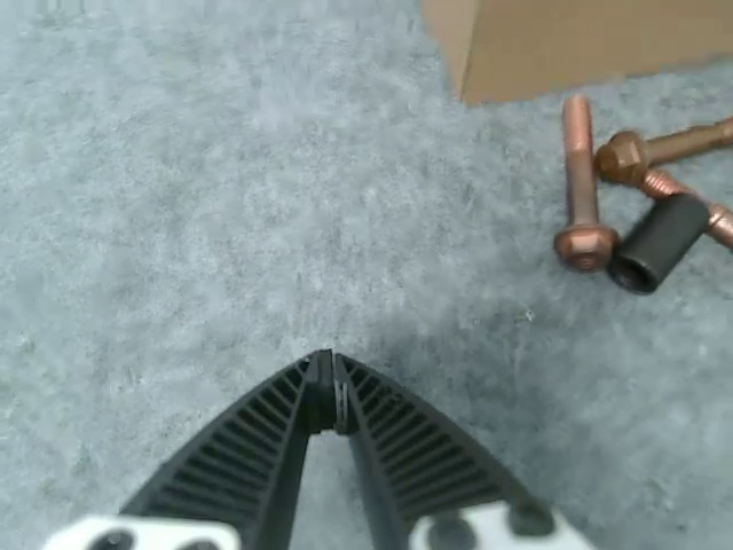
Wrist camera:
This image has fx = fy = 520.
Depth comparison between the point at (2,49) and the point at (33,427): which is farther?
I think the point at (2,49).
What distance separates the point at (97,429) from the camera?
Its depth is about 17.2 cm.
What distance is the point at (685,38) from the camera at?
It's 20.7 cm away.
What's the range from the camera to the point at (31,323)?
I'd say 18.8 cm.
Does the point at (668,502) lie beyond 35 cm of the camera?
No
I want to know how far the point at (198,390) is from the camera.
I'd estimate 17.6 cm.
